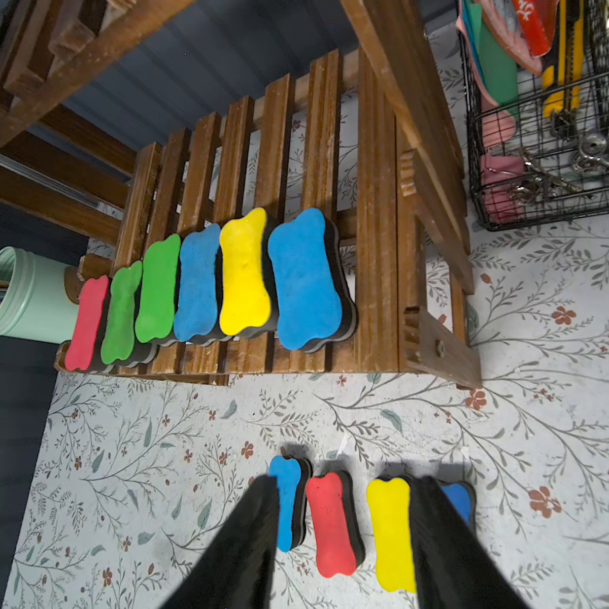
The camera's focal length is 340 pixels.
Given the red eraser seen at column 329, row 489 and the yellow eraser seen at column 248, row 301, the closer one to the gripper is the yellow eraser.
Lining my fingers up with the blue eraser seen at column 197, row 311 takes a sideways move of 9.5 centimetres left.
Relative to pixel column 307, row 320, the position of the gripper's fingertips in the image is lower.
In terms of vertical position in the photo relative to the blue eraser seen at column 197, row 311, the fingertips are further down.
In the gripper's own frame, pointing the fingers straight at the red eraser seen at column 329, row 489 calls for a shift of 1.6 centimetres left and 18.5 centimetres down.
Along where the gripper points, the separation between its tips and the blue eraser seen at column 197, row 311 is 12.7 centimetres.
